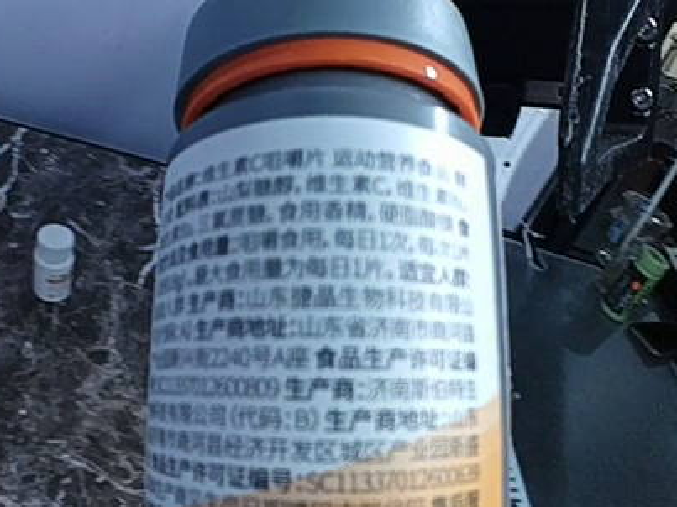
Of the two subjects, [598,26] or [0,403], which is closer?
[598,26]

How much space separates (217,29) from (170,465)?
0.060 m

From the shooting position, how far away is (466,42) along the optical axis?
0.278 feet

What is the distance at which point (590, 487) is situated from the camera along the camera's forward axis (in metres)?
0.494

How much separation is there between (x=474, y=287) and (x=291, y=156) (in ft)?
0.088

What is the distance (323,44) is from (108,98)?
66.4cm

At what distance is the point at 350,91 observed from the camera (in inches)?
2.67

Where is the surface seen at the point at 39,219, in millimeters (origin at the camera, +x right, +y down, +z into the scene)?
(-280, -30, 491)

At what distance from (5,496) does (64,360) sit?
0.121m

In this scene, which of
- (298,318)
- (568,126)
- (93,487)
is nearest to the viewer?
(298,318)

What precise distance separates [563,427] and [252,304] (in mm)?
570

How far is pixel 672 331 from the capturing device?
790mm

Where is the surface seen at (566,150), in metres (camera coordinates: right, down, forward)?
(0.045, -0.020, 0.106)

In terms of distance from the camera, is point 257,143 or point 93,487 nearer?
point 257,143

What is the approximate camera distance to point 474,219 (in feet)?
0.233

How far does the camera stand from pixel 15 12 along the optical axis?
22.43 inches

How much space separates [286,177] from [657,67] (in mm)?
134

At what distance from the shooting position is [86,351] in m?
0.409

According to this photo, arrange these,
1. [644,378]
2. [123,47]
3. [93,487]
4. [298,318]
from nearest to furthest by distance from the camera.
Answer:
[298,318] < [93,487] < [123,47] < [644,378]

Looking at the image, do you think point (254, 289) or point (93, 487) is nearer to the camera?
point (254, 289)

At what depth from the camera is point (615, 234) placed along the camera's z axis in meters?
0.886

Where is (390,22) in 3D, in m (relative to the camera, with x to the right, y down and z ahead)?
(0.007, -0.031, 0.074)

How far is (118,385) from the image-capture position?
0.398 m
